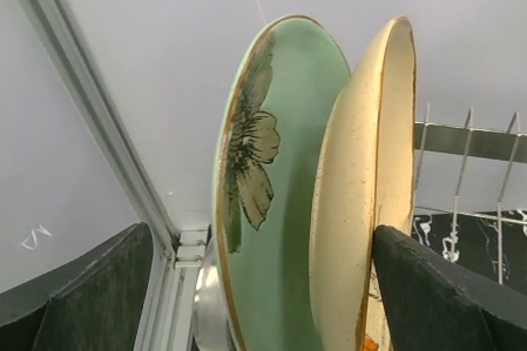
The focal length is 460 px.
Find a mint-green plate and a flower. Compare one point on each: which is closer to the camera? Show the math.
Mint-green plate: at (291, 75), depth ≈ 24.0 cm
Flower: at (255, 139), depth ≈ 21.5 cm
Compare the depths: 21.5 < 24.0
Closer: flower
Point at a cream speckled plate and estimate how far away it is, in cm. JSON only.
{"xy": [365, 169], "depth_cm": 14.5}
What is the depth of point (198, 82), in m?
0.536
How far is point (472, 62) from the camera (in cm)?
50.4
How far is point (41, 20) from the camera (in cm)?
45.0
